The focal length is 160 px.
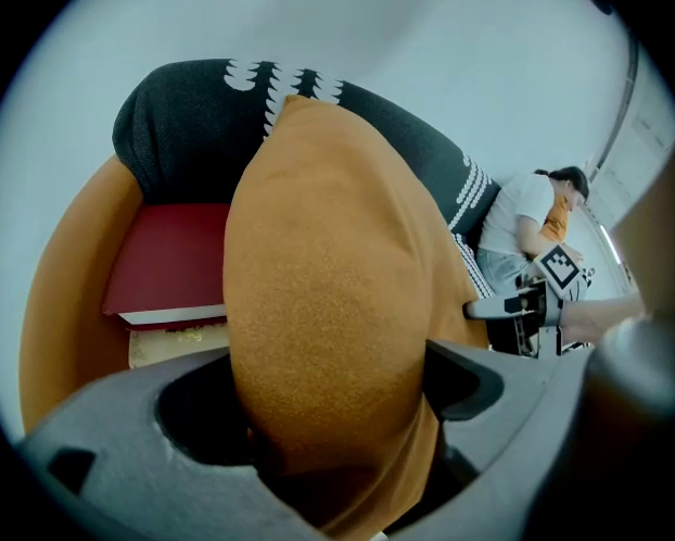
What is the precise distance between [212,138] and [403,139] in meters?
0.361

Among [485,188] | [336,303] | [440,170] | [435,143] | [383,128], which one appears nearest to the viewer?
[336,303]

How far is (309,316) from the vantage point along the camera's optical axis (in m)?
0.075

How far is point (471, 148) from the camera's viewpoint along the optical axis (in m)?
0.372

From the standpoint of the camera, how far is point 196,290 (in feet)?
0.462

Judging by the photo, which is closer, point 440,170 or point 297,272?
point 297,272

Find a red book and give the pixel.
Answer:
(167,266)

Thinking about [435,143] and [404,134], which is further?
[435,143]

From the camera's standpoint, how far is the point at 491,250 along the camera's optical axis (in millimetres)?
593

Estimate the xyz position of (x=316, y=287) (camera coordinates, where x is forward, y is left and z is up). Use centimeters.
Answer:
(8.0, 1.0, -0.8)

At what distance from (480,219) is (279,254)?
0.987 metres

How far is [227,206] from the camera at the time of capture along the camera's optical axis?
21.7 centimetres

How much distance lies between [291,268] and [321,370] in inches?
1.98

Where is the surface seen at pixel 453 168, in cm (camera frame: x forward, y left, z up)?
(38.2, -34.9, 30.7)

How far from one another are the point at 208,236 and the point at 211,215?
0.142 feet

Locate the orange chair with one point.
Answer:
[69,315]

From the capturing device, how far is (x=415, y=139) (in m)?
0.292

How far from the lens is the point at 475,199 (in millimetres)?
523

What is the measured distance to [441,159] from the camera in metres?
0.349
